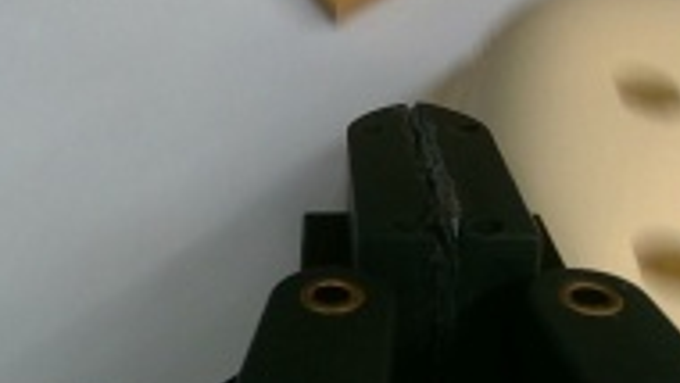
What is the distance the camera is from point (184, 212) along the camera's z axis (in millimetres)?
179

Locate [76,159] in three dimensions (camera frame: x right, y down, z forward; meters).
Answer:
(-0.062, -0.008, 0.184)

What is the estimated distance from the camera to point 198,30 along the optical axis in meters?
0.197

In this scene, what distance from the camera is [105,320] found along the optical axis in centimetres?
17.0

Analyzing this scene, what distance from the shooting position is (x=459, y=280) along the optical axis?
8.0 centimetres

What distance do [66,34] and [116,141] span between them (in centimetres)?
3.5

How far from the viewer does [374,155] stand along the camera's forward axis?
0.308 ft

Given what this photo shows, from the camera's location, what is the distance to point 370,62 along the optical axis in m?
0.193

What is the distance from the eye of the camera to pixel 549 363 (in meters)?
0.070

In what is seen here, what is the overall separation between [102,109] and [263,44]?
4.3cm

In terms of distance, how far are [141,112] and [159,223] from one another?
2.9 cm

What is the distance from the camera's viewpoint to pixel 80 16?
198 millimetres

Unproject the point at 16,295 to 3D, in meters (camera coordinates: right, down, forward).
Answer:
(-0.071, 0.022, 0.172)

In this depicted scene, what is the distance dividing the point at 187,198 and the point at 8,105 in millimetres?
52

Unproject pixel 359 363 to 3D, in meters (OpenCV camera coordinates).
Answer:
(0.002, 0.014, 0.065)

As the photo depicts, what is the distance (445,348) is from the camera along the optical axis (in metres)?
0.082

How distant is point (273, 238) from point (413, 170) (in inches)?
3.52
